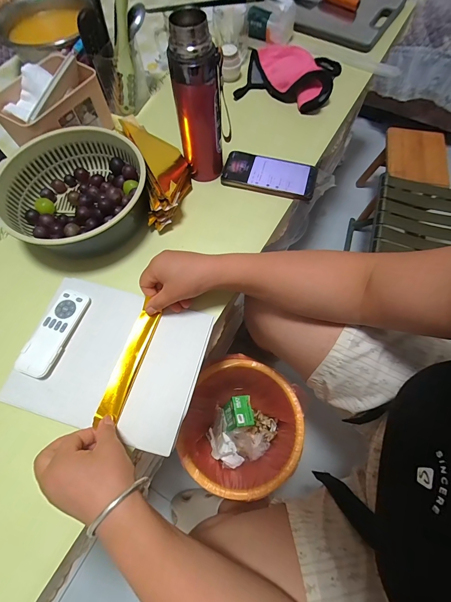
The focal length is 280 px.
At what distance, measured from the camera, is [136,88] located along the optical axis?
1.823ft

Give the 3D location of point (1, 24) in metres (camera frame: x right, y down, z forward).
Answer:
(-0.455, -0.561, 0.576)

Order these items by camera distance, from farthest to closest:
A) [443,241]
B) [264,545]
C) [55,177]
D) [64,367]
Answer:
[443,241] > [55,177] > [64,367] > [264,545]

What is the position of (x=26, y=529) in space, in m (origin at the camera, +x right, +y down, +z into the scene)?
(-0.244, 0.280, 0.347)

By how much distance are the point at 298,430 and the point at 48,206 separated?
0.61 metres

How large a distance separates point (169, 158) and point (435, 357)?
510 mm

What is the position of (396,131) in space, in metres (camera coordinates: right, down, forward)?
(0.539, -0.536, 0.896)

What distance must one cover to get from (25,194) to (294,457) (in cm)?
67.3

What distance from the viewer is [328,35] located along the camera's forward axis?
65.5 centimetres

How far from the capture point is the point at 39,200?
1.545ft

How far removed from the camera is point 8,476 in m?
0.37

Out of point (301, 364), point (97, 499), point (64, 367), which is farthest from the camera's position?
point (301, 364)

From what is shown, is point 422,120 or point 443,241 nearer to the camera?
point 443,241

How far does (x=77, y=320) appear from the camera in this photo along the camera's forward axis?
41.2cm

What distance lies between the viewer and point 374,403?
1.392ft

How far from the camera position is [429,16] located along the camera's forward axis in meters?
0.92

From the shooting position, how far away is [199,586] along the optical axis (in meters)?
0.25

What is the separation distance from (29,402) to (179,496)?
53.4 centimetres

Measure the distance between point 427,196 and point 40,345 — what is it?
0.98 metres

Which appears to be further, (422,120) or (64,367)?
(422,120)

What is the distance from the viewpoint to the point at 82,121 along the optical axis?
0.51 metres

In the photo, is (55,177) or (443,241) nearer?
(55,177)

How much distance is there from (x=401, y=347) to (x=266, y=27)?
70.4 cm
